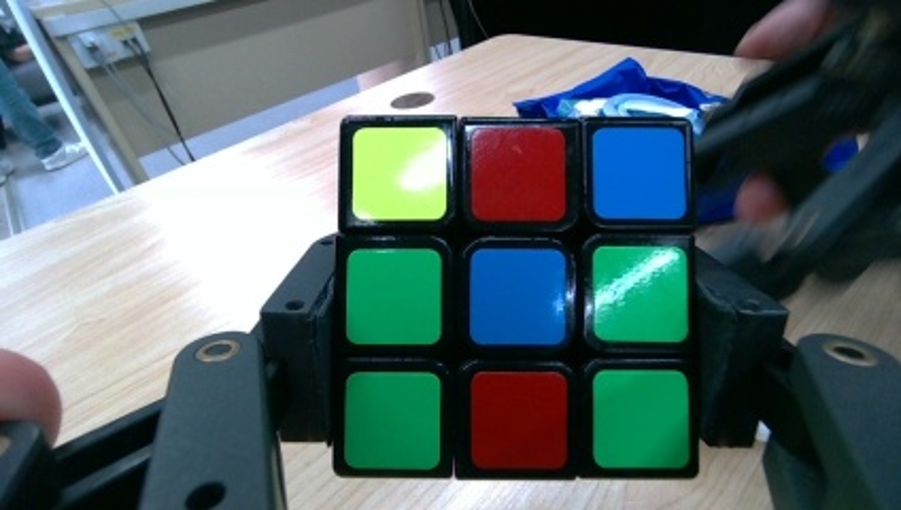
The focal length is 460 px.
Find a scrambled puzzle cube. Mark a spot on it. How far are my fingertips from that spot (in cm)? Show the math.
Where the fingertips would meet: pixel (491, 263), depth ~ 11.2 cm
Scrambled puzzle cube: pixel (515, 345), depth ~ 7.7 cm
Forward = object depth - fingertip depth = 7.7 - 11.2 = -3.5 cm
Right of the fingertips ~ 0.1 cm
Down from the fingertips ~ 1.3 cm
Distance = sqrt(forward**2 + right**2 + down**2) = sqrt((-3.5)**2 + 0.1**2 + 1.3**2) = 3.7 cm
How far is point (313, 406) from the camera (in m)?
0.075
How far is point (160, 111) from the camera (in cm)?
133.9
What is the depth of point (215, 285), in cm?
28.9
